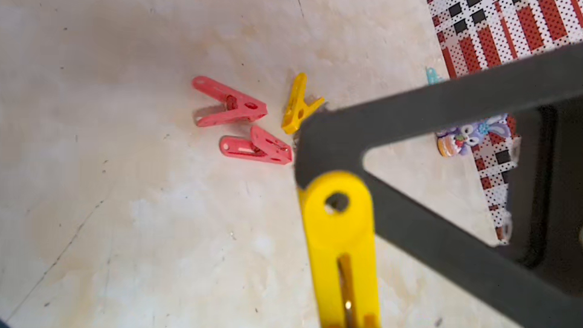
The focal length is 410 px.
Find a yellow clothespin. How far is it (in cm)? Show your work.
Location: (336, 199)
Edge pixels: (315, 296), (377, 286)
Span in pixels = √((377 - 315)² + (296 - 286)²) = 63 px
Real span ≈ 1.2 cm
Distance from the camera = focal length · real span / span in pixels = 410 · 1.2 / 63 = 7.8 cm
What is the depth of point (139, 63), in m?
0.24
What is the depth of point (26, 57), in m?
0.20
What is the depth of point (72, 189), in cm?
19.3
